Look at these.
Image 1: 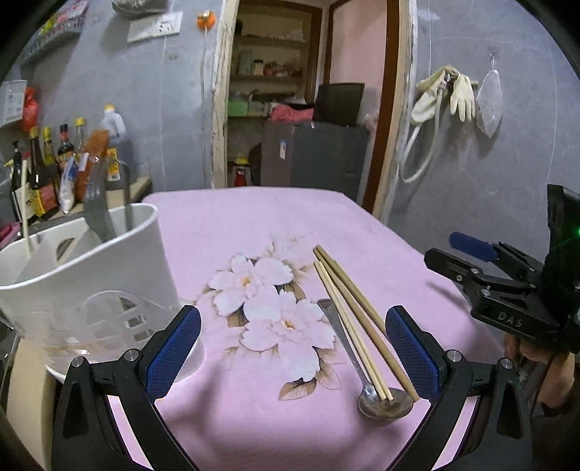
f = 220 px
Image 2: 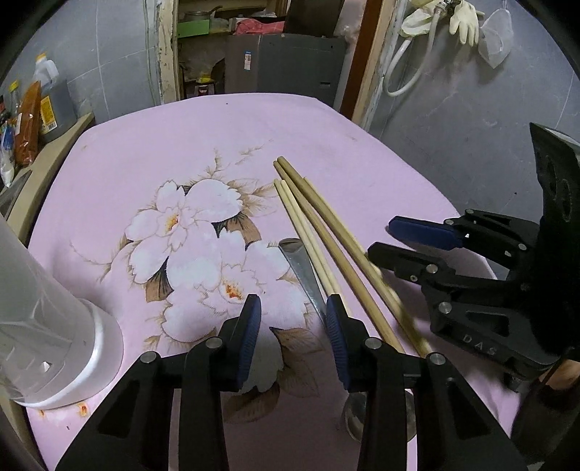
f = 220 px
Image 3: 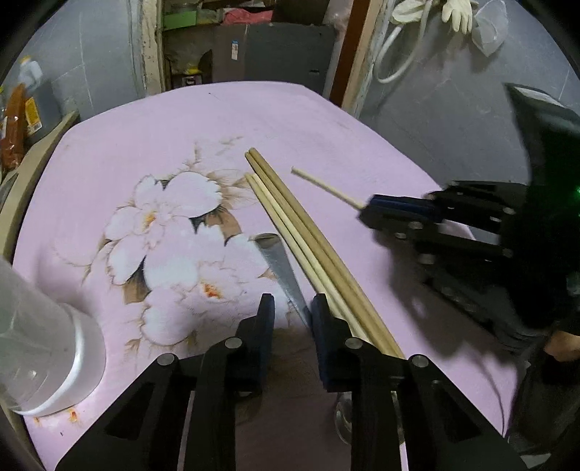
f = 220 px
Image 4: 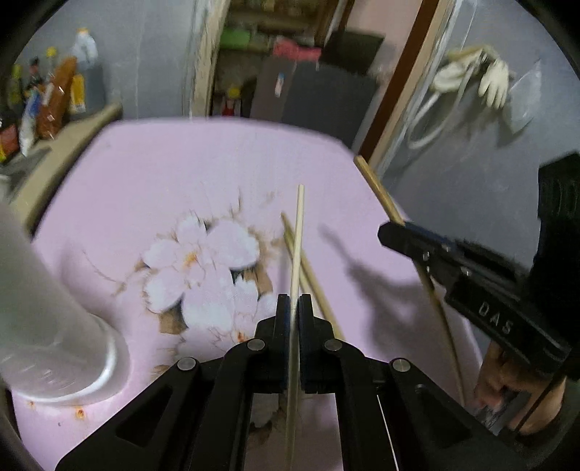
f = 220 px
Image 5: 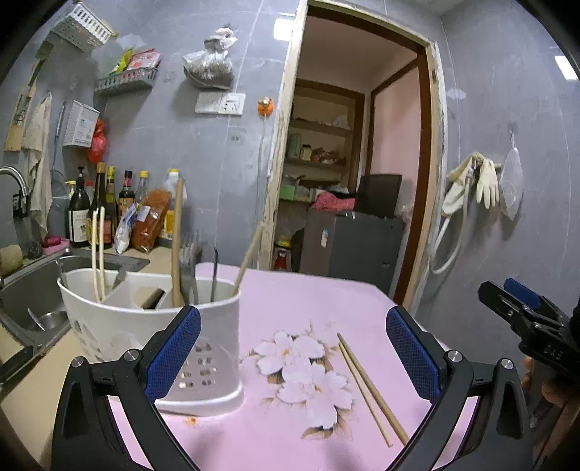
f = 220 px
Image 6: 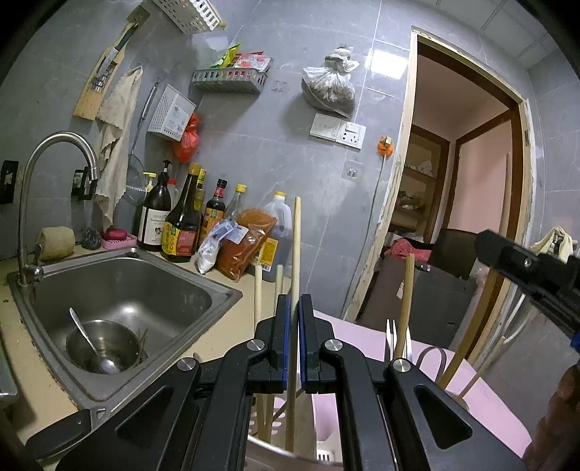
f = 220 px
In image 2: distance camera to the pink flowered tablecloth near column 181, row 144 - 214 mm
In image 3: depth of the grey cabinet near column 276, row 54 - 732 mm
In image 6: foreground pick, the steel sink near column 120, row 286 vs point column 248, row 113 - The steel sink near column 120, row 286
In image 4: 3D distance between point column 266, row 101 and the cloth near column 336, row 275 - 1173 mm
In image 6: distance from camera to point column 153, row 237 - 543 mm
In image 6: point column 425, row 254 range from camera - 1524 mm
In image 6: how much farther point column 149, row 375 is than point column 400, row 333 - 43 mm
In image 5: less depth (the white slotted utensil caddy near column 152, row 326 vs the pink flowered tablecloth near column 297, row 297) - The white slotted utensil caddy
